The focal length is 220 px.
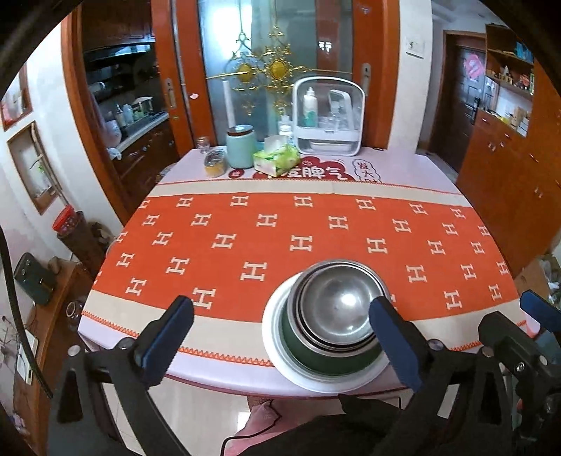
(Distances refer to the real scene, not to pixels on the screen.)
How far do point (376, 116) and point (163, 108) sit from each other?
6.978 feet

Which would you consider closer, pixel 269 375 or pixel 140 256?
pixel 269 375

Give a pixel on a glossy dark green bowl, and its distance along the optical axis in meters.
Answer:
(315, 358), 0.257 meters

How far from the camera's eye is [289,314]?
283mm

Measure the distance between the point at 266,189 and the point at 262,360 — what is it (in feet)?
1.500

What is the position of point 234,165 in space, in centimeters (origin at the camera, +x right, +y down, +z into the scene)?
(-15.4, -24.8, 70.2)

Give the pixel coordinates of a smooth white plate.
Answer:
(277,347)

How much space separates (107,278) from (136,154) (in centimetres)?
136.6

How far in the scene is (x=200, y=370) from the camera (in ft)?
0.938

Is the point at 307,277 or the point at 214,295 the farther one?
the point at 214,295

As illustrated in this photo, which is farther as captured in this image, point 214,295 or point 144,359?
point 214,295

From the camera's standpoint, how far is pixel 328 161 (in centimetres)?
73.1

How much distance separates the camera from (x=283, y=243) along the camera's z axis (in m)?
0.470

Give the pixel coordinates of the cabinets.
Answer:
[508,164]

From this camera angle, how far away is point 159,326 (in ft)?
0.260

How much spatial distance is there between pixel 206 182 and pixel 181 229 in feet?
0.718

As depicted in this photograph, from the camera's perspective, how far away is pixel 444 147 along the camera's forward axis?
2.356 m

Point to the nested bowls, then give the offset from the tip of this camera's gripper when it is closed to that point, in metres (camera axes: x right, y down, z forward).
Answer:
(338,308), offset (0.080, 0.059, 0.137)

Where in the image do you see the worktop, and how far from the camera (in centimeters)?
[403, 168], 70.4 centimeters

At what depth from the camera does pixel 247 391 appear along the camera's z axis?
0.274 m

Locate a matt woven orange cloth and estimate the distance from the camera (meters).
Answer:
(281, 224), 0.510 meters

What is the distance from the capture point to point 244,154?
0.670 meters

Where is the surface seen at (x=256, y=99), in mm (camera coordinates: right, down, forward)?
(-95, -583, 771)
